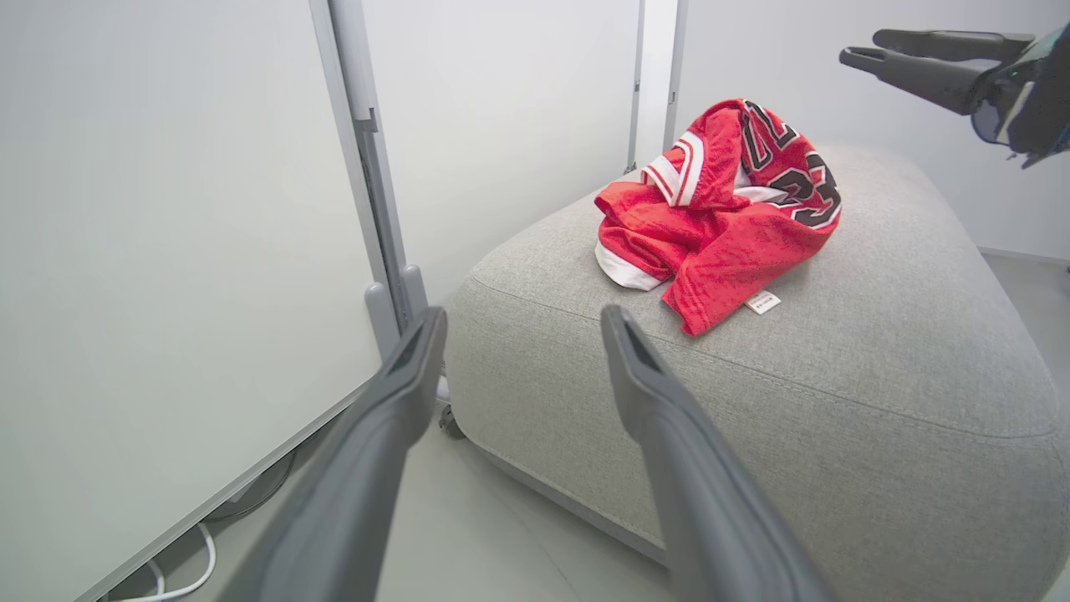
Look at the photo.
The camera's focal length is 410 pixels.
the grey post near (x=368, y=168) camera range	62.1 centimetres
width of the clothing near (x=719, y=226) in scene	21.3 centimetres
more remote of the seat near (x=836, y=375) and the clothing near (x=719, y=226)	the clothing
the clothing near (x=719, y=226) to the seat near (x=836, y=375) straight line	14.8 centimetres
